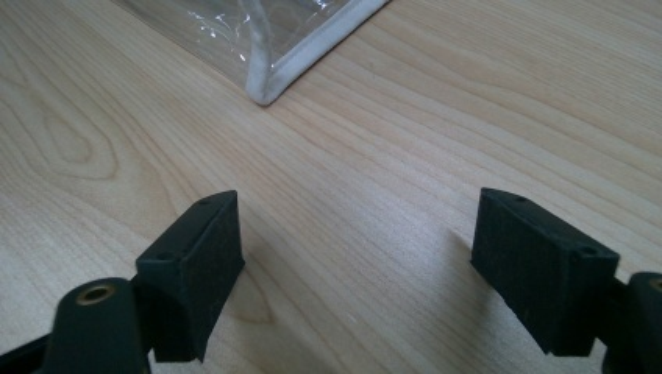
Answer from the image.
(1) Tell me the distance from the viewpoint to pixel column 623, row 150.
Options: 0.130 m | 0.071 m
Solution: 0.130 m
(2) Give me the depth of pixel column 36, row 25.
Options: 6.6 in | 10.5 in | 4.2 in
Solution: 6.6 in
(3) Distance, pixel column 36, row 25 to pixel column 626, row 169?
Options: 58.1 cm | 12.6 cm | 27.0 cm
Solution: 27.0 cm
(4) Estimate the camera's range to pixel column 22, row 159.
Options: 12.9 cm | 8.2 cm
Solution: 12.9 cm
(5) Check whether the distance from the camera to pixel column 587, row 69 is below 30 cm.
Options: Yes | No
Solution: Yes
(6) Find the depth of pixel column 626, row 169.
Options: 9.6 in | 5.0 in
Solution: 5.0 in
